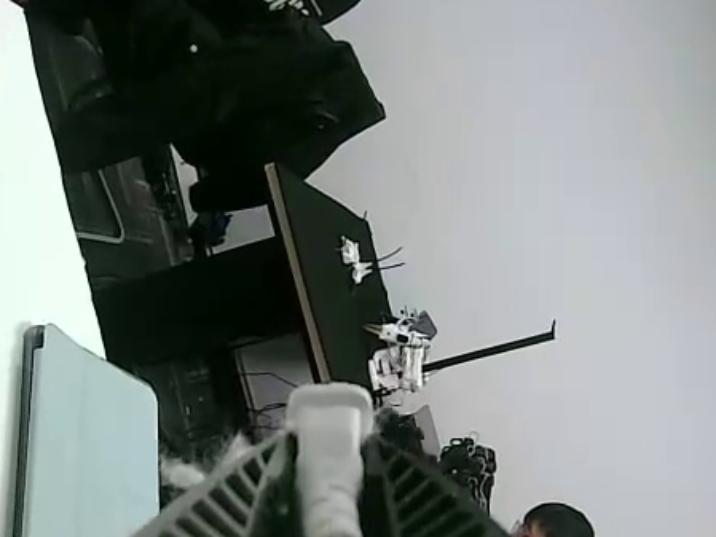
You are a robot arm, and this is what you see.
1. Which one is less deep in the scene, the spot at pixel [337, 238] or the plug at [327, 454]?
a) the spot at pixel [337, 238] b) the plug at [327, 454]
b
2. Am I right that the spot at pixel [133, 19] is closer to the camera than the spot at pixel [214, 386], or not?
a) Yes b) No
a
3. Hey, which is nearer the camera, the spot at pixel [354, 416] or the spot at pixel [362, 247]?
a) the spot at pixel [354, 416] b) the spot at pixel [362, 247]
a
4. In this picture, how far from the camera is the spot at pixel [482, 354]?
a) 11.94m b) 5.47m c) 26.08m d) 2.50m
d
